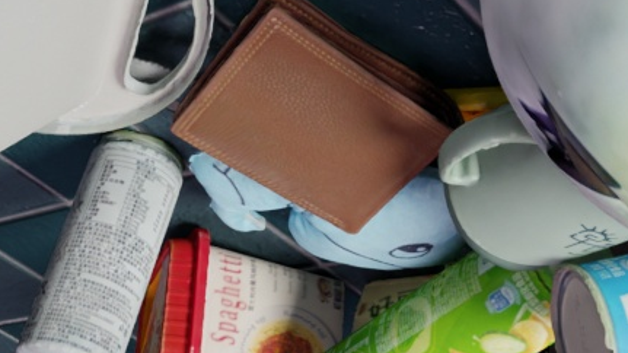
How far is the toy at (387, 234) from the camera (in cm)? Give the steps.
Opposite edges: (210, 206), (455, 223)
True size ≈ 14.2 cm
Size in the image = √((455 − 210)² + (223 − 206)²) = 246 px
Focal length ≈ 1340 px
Depth = focal length × true size / size in the image = 1340 × 14.2 / 246 = 77.3 cm
